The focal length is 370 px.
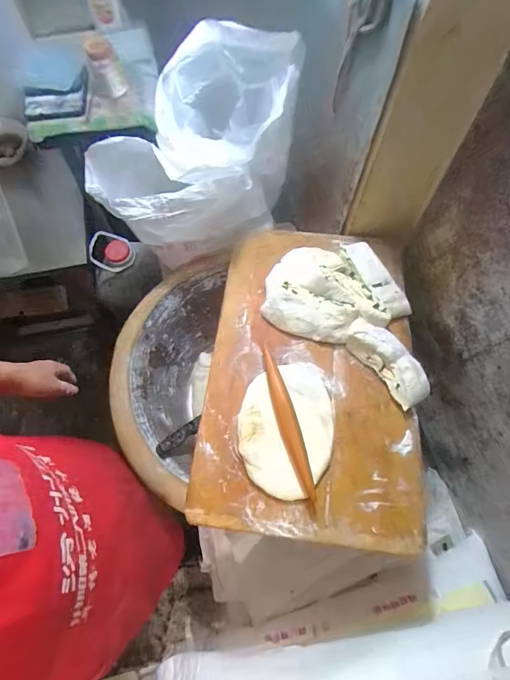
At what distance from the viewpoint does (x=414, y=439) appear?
2.194 ft

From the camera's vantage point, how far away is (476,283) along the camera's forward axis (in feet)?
2.15

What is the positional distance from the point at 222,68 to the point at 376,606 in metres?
1.11

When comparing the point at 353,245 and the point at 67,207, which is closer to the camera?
the point at 353,245

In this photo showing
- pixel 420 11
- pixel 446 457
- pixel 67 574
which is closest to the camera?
pixel 67 574

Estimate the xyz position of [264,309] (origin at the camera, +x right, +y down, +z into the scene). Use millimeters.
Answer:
(20, -64, 758)

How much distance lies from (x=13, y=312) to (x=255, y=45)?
1.21 meters

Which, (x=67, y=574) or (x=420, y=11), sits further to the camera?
(x=420, y=11)

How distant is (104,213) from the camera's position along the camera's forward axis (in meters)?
1.09

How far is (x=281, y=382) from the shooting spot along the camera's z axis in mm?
708

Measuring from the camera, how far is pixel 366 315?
730 mm

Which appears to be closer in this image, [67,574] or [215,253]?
[67,574]

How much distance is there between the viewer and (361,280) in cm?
77.9

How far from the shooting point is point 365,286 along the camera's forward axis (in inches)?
30.24

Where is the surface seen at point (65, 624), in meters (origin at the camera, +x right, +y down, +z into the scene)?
(-0.164, 0.246, 0.318)

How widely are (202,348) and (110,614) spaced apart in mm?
641

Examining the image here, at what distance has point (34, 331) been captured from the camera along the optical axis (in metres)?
1.43

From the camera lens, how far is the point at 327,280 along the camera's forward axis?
2.457 ft

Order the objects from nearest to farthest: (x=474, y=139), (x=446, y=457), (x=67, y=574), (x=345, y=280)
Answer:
1. (x=67, y=574)
2. (x=474, y=139)
3. (x=345, y=280)
4. (x=446, y=457)

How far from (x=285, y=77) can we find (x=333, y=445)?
26.83 inches

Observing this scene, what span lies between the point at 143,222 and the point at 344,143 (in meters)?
0.47

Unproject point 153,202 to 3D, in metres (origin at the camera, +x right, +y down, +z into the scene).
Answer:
(-0.199, -0.268, 0.718)

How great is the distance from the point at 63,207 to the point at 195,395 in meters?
0.68
